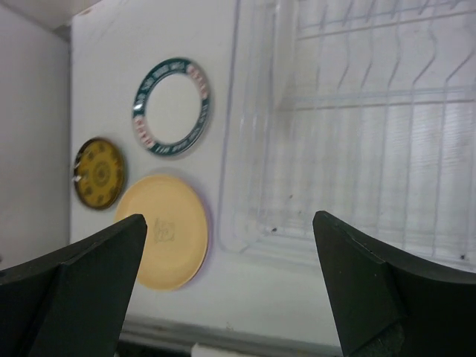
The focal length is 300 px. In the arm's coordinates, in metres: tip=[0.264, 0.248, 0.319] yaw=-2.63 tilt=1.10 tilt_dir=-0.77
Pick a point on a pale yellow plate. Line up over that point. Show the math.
Pale yellow plate: at (169, 204)
Where the gripper would land: (340, 221)
Error right in the picture ≈ -0.289 m
Error up in the picture ≈ 0.035 m
Picture right, in the arm's axes = (cos(yaw), sin(yaw)) = (cos(-2.63), sin(-2.63)) = (-0.872, -0.490)
Picture up, in the arm's axes = (-sin(yaw), cos(yaw)) = (0.490, -0.872)
Move = error right · picture right + error up · picture up = -0.289 · (-0.872, -0.490) + 0.035 · (0.490, -0.872) = (0.269, 0.111) m
New position = tip + move = (0.264, 0.248) + (0.269, 0.111) = (0.533, 0.359) m
Distance to move = √(0.269² + 0.111²) = 0.291 m
Already lined up (within 0.02 m)? 0.291 ≥ 0.02, so no
